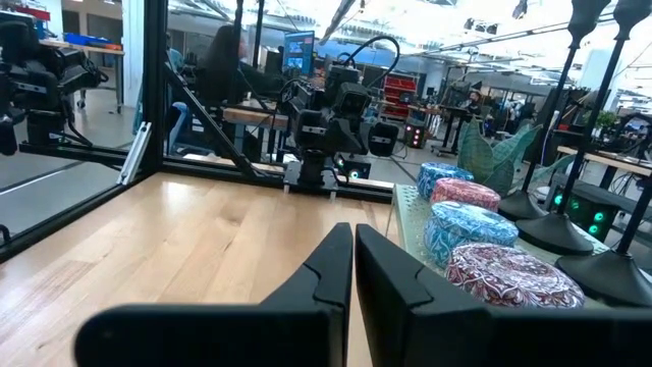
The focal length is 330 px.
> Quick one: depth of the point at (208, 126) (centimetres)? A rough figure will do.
Relative to the camera, the point at (208, 126) sits at a depth of 73 centimetres.
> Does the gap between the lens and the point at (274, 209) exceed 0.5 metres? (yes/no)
Yes
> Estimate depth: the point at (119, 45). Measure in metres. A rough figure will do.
Measured from the camera, the point at (119, 45) is 4.40 metres away.
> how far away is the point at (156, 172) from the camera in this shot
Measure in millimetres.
In this image, the depth of the point at (156, 172) is roughly 737 millimetres.
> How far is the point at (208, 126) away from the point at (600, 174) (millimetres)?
The vector from the point at (208, 126) to the point at (600, 174) has a length of 4286 millimetres.
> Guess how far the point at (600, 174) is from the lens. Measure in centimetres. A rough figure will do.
The point at (600, 174) sits 354 centimetres from the camera.
